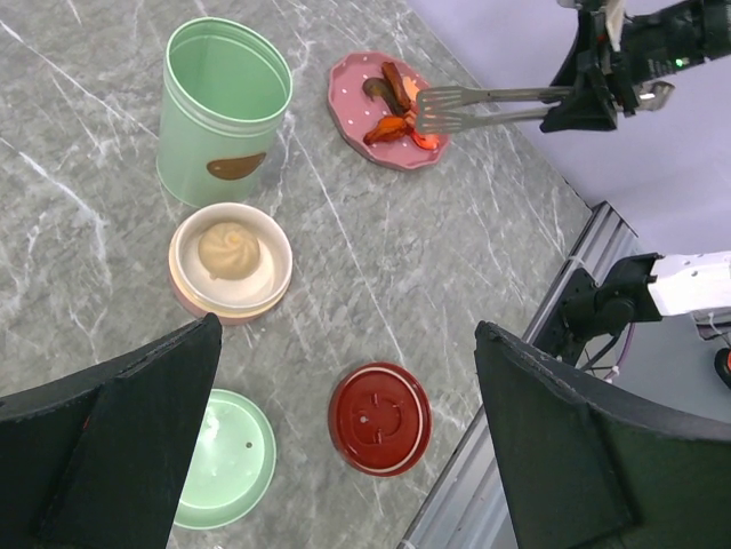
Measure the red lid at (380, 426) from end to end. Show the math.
True size ≈ 11.6 cm
Edge pixels: (380, 363), (380, 475)
Apparent size = 475 − 363 = 112 px
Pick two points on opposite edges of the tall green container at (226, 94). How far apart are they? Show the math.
True size ≈ 10.0 cm
Edge pixels: (162, 108), (283, 118)
Apparent size = √((283 − 162)² + (118 − 108)²) = 121 px
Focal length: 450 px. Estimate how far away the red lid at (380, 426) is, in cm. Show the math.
Distance from the camera = focal length × true size ÷ apparent size = 450 × 11.6 ÷ 112 = 46.6 cm
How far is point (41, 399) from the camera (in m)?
0.079
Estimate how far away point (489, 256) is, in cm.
64.9
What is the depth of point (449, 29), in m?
0.796
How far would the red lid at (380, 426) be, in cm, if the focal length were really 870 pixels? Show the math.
Distance from the camera = focal length × true size ÷ apparent size = 870 × 11.6 ÷ 112 = 90.1 cm
